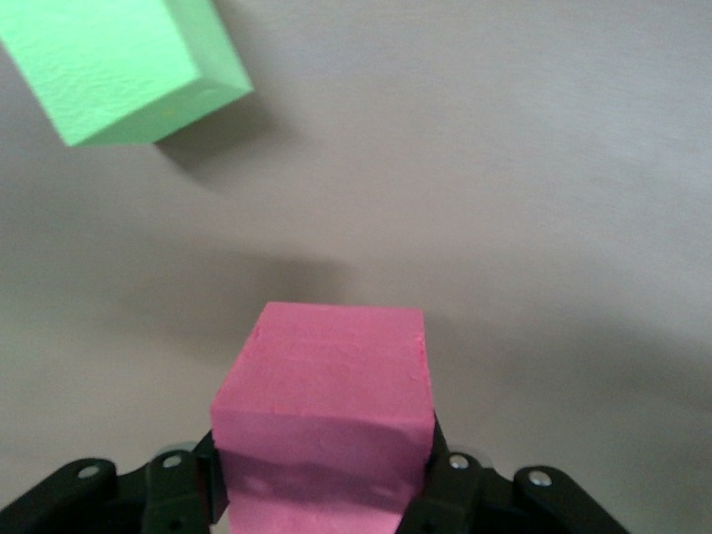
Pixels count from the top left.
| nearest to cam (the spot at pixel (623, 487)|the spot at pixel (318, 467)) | The spot at pixel (318, 467). |
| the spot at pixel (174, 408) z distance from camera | 27.0 centimeters. |
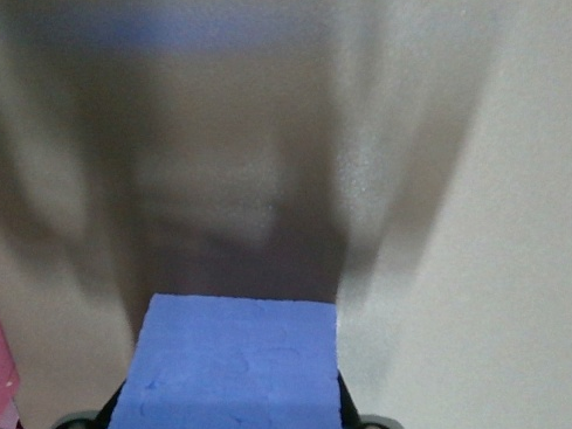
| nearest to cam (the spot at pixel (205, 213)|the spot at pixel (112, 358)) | The spot at pixel (205, 213). |
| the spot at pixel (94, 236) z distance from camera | 13.6 centimeters. |
